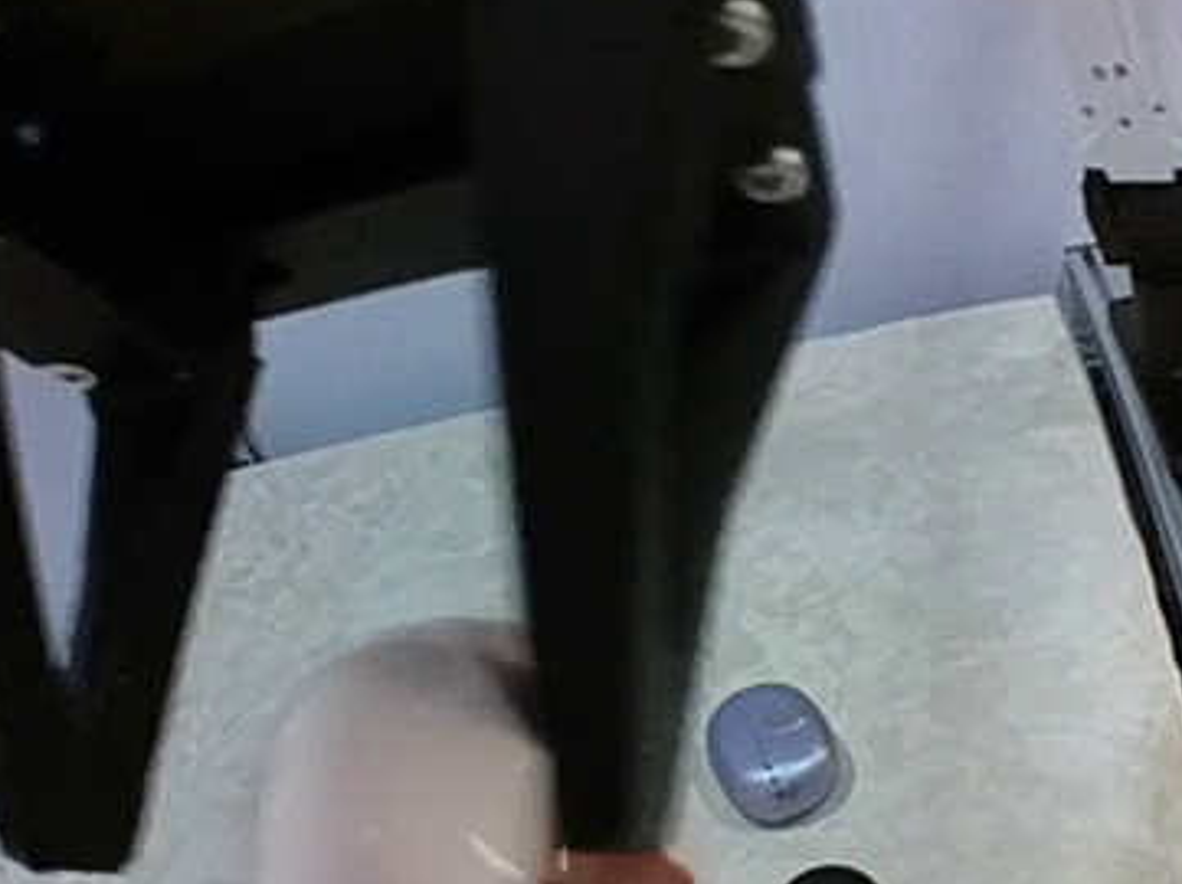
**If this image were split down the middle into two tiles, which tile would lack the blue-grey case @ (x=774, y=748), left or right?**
Left

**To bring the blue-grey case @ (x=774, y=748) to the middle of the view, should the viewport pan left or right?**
Right

